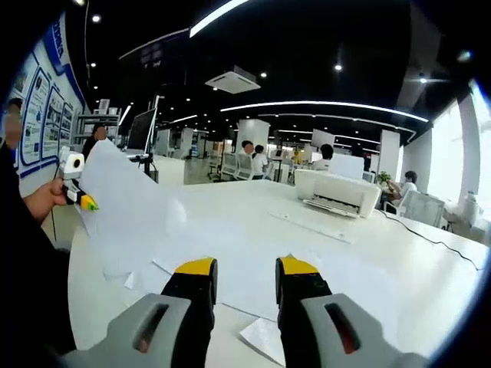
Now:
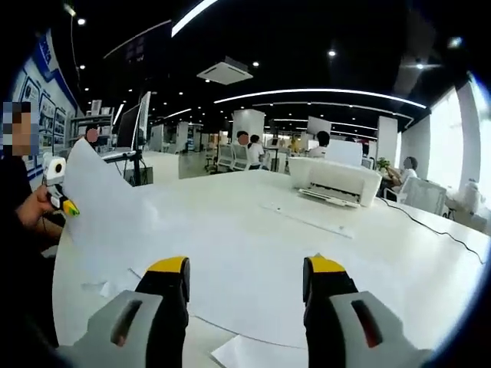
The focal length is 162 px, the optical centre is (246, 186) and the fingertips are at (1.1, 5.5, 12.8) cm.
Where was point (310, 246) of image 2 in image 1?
[315, 250]
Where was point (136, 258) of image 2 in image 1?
[158, 254]
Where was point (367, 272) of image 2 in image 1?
[365, 276]
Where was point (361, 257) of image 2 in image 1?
[360, 262]
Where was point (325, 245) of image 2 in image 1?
[327, 251]
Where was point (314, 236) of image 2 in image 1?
[318, 242]
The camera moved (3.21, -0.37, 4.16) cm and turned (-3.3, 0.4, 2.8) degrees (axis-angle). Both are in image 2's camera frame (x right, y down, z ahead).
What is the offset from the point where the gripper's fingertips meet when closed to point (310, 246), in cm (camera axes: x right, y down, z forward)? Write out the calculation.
In image 1: (315, 250)
Lens distortion: too large to triangulate
Estimated depth ≈ 29.5 cm
Right of the camera ≈ 13.2 cm
Down from the camera ≈ 12.2 cm
Offset = (right, down, depth) − fingertips = (13.2, 12.2, 29.5) − (1.1, 5.5, 12.8) = (12.1, 6.7, 16.7) cm
Between the fingers? no
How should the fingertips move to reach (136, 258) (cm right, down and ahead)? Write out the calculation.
In image 1: (158, 254)
Lens distortion: too large to triangulate
Estimated depth ≈ 20.8 cm
Right of the camera ≈ -18.7 cm
Down from the camera ≈ 12.3 cm
Offset = (right, down, depth) − fingertips = (-18.7, 12.3, 20.8) − (1.1, 5.5, 12.8) = (-19.8, 6.8, 8.0) cm
Between the fingers? no
